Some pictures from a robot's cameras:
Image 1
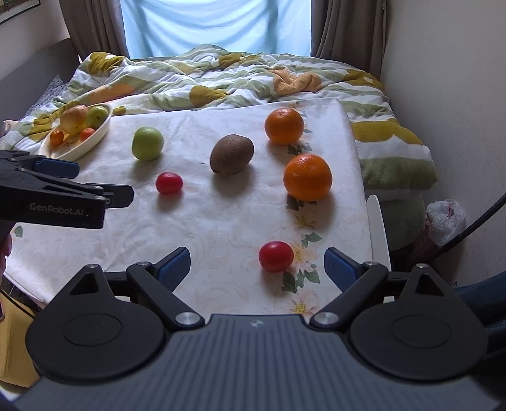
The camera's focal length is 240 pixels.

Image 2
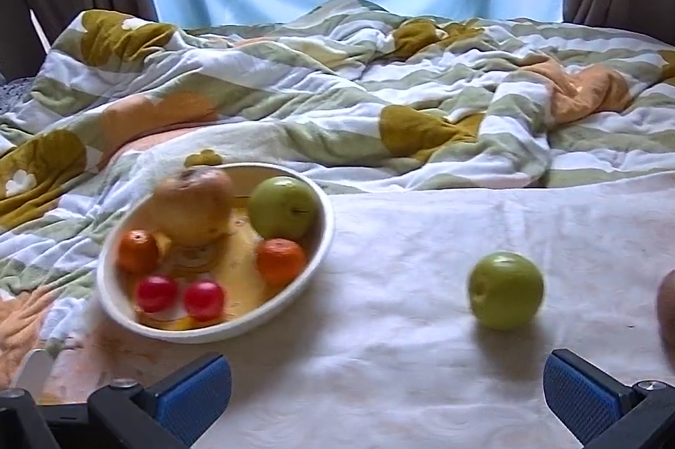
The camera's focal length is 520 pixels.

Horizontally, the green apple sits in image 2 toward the right.
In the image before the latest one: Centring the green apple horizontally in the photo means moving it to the right.
